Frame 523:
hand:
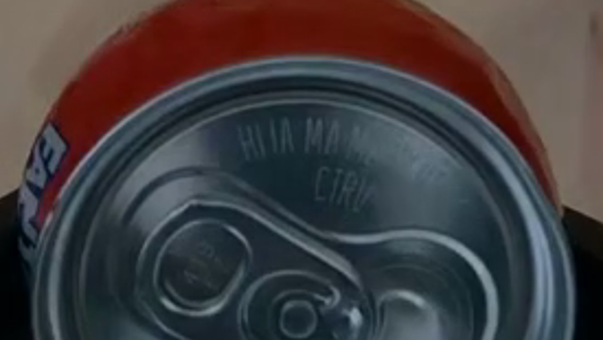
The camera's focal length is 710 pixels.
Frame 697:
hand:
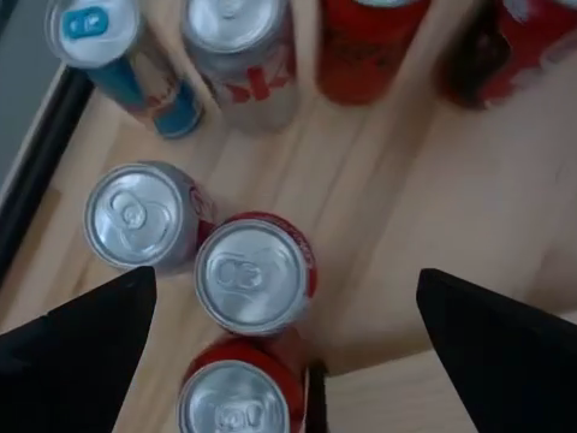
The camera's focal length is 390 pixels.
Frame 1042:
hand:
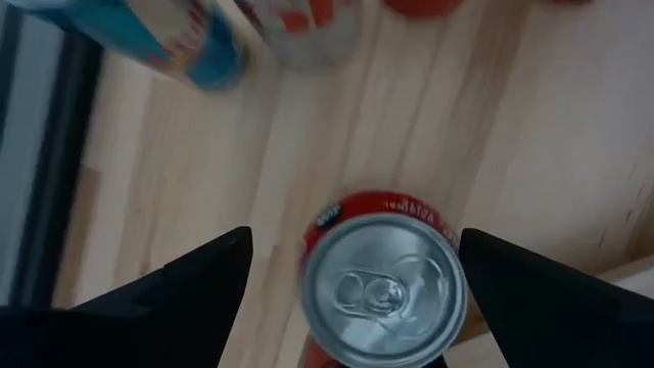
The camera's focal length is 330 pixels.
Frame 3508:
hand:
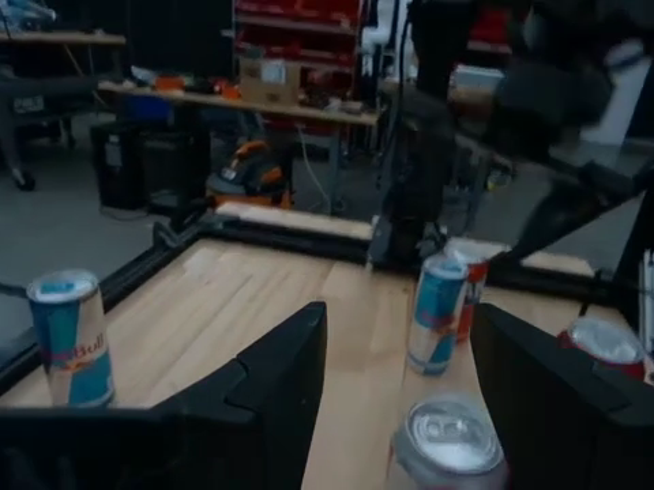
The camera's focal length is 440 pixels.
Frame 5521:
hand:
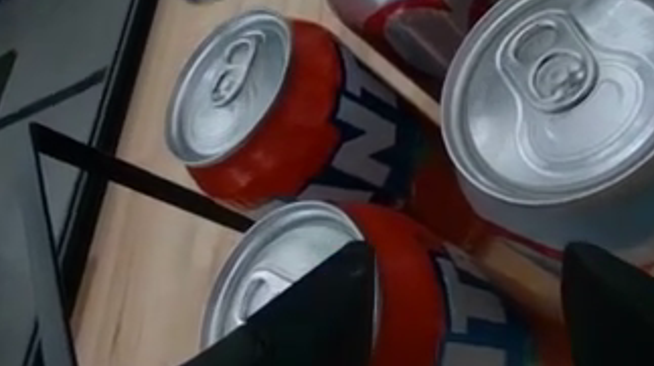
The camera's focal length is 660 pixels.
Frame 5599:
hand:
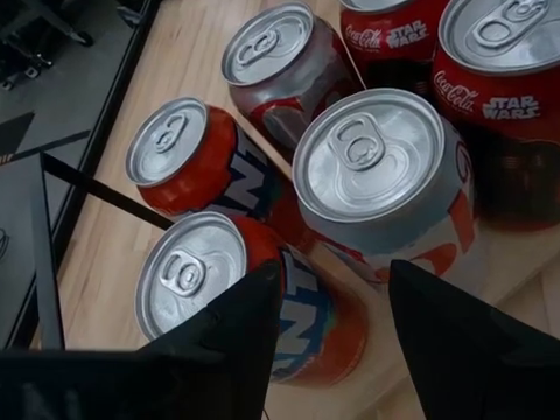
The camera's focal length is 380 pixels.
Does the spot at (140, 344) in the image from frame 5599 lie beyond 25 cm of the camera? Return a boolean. True
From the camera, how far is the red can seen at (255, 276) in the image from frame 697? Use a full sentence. The picture puts the red can seen at (255, 276) in the image from frame 697 at a depth of 17.9 cm.
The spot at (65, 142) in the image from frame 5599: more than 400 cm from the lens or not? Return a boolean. False
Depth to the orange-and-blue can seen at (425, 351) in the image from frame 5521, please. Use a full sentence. Along the camera's viewing axis, the orange-and-blue can seen at (425, 351) in the image from frame 5521 is 13.5 cm out.
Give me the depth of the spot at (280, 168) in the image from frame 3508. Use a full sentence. Along the camera's viewing axis, the spot at (280, 168) in the image from frame 3508 is 241.3 cm out.
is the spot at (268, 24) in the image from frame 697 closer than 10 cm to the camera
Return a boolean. False
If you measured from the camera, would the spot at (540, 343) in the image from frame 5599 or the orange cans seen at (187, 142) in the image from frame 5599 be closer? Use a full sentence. Comparing the spot at (540, 343) in the image from frame 5599 and the orange cans seen at (187, 142) in the image from frame 5599, the smaller distance from the camera belongs to the spot at (540, 343) in the image from frame 5599.
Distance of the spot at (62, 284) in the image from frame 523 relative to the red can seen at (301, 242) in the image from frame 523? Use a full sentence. A string stretched from the red can seen at (301, 242) in the image from frame 523 to the spot at (62, 284) in the image from frame 523 would measure 2.6 cm.
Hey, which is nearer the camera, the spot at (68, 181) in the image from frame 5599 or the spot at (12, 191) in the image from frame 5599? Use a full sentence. The spot at (68, 181) in the image from frame 5599 and the spot at (12, 191) in the image from frame 5599 differ in depth, and the closer of them is the spot at (68, 181) in the image from frame 5599.
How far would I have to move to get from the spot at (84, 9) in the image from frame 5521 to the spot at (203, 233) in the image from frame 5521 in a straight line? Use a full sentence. The 3D distance between the spot at (84, 9) in the image from frame 5521 and the spot at (203, 233) in the image from frame 5521 comes to 305.1 cm.
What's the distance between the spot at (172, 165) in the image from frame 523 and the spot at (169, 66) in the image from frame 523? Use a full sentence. The spot at (172, 165) in the image from frame 523 and the spot at (169, 66) in the image from frame 523 sit about 1.1 cm from each other.
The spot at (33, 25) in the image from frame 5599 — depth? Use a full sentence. In camera coordinates, the spot at (33, 25) in the image from frame 5599 has a depth of 348.3 cm.
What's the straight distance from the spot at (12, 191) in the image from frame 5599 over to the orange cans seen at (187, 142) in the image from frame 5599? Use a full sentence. The spot at (12, 191) in the image from frame 5599 and the orange cans seen at (187, 142) in the image from frame 5599 are 318.8 cm apart.
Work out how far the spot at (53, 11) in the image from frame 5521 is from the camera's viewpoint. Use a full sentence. Seen from the camera, the spot at (53, 11) in the image from frame 5521 lies at a depth of 344.6 cm.
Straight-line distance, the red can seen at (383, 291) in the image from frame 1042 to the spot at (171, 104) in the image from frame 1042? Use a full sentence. Measured in 3D, the distance from the red can seen at (383, 291) in the image from frame 1042 to the spot at (171, 104) in the image from frame 1042 is 19.7 cm.
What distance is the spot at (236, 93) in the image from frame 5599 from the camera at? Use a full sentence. The camera is separated from the spot at (236, 93) in the image from frame 5599 by 19.2 cm.
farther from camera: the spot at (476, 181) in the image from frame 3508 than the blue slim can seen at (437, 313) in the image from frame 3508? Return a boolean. True
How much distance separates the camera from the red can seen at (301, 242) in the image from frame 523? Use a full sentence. Looking through the camera, the red can seen at (301, 242) in the image from frame 523 is about 7.6 cm away.
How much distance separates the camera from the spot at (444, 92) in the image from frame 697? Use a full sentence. The range from the camera to the spot at (444, 92) in the image from frame 697 is 30.8 cm.
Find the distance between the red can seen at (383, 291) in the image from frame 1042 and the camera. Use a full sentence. The camera is separated from the red can seen at (383, 291) in the image from frame 1042 by 10.3 cm.
